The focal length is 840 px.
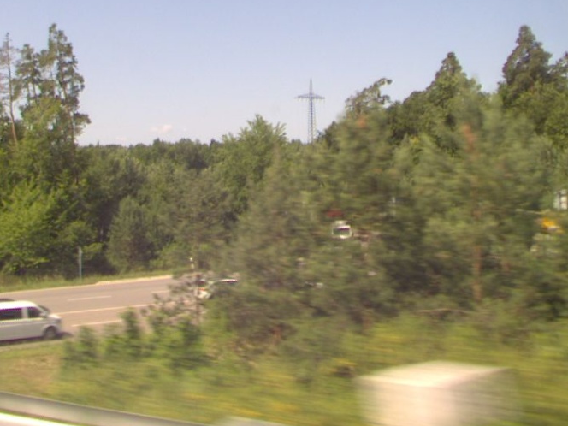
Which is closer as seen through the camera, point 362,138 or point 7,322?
point 362,138

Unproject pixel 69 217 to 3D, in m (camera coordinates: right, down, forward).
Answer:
(-20.38, 0.46, 78.23)

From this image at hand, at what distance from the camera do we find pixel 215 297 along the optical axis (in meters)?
27.9

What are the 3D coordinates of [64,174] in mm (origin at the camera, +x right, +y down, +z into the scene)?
(-20890, -3479, 77991)

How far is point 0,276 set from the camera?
67.1 m

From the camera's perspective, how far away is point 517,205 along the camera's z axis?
1030 inches

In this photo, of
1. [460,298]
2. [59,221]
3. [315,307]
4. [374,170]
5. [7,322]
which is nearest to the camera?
[374,170]

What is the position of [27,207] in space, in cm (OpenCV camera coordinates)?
(-2208, -47, 7039)

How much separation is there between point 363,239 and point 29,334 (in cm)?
2538

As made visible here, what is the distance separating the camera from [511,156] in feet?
79.2

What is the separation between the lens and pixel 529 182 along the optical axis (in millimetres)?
24113

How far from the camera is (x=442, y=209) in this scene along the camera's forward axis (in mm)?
28858

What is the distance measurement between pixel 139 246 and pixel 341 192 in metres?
54.9

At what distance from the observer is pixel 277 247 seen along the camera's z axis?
86.3 feet

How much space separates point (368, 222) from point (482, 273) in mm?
4959

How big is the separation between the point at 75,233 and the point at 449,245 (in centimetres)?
5384

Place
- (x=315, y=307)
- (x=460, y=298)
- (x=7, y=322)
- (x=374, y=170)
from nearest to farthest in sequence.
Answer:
(x=374, y=170) < (x=315, y=307) < (x=460, y=298) < (x=7, y=322)

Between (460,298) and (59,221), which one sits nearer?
(460,298)

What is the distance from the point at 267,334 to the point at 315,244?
261 inches

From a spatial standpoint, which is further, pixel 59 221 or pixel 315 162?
pixel 59 221

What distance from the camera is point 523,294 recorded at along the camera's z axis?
2344cm

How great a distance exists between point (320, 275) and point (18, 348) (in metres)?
22.4

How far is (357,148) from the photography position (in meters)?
23.1
